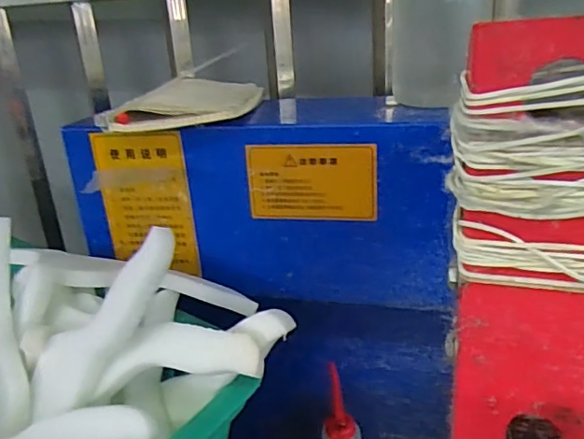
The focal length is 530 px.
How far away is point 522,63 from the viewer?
171mm

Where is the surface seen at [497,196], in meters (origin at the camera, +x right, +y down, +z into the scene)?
(0.071, -0.008, 0.184)

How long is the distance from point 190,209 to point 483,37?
309mm

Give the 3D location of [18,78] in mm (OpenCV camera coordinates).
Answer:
(-295, -151, 572)

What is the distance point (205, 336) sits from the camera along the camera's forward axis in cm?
32.6

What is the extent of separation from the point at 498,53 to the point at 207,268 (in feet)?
1.081

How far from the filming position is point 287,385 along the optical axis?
1.977 ft

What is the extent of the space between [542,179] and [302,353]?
451 mm

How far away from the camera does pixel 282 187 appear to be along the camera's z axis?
41.1cm

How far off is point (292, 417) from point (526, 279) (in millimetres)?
471

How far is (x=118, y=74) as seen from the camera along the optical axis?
25.73 inches

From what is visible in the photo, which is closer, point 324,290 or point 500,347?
point 500,347

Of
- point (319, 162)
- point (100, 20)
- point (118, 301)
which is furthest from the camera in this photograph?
point (100, 20)

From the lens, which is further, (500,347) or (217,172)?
(217,172)

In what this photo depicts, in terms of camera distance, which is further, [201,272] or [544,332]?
[201,272]

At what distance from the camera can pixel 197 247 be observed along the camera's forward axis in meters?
0.452

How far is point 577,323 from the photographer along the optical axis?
198mm

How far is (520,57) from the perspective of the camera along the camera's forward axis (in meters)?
0.170

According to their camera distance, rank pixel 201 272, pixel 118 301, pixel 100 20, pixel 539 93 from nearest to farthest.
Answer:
1. pixel 539 93
2. pixel 118 301
3. pixel 201 272
4. pixel 100 20

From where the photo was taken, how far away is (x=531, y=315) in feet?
0.664

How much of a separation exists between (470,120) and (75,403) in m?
0.289

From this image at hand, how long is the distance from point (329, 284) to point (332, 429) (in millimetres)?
212

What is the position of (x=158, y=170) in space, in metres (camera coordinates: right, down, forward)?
(-0.109, -0.040, 0.431)
